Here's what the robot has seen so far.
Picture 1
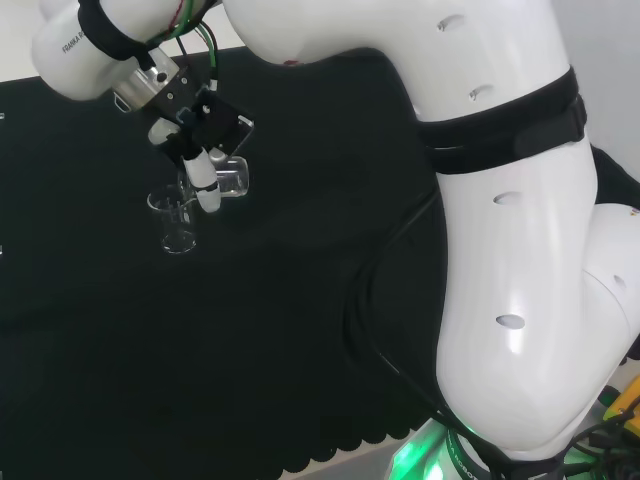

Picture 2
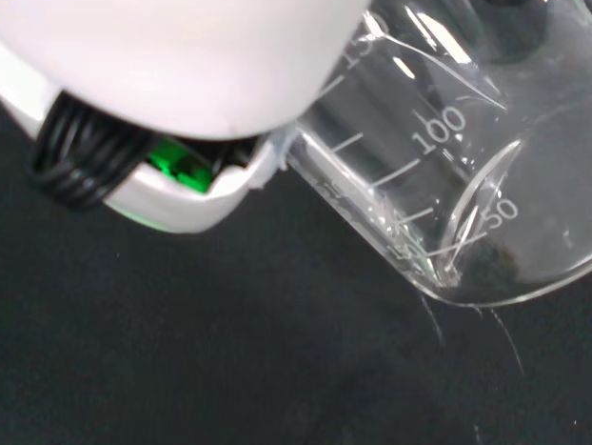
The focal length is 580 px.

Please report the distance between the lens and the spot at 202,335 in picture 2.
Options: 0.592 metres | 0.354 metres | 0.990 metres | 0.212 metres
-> 0.212 metres
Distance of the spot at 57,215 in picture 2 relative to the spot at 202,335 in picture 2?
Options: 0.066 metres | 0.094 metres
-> 0.066 metres
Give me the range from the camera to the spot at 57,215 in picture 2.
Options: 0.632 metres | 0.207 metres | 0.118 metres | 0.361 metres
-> 0.207 metres
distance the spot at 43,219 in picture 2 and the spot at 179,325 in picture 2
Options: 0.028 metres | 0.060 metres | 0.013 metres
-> 0.060 metres
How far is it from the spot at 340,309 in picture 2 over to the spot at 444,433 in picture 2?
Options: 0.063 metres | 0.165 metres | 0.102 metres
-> 0.063 metres
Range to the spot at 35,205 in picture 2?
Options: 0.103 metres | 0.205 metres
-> 0.205 metres
